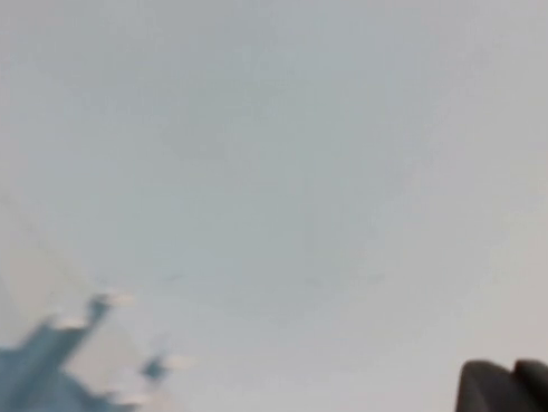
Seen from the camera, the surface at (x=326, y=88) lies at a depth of 0.62 metres.
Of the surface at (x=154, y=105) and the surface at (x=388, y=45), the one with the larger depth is the surface at (x=154, y=105).
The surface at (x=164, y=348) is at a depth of 0.71 metres.
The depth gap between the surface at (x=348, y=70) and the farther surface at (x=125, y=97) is 0.10 metres.
